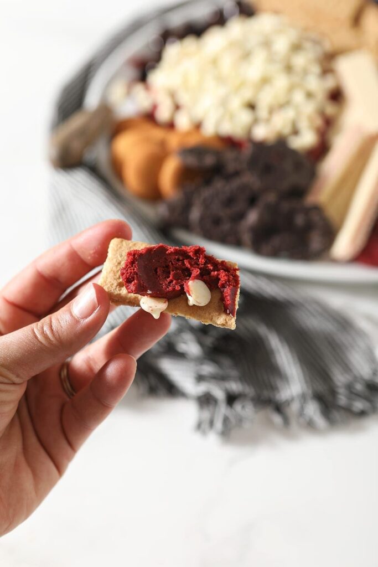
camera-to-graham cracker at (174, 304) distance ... 0.343 m
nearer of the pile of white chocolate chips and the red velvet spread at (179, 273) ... the red velvet spread
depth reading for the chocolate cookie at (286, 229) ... 0.504 m
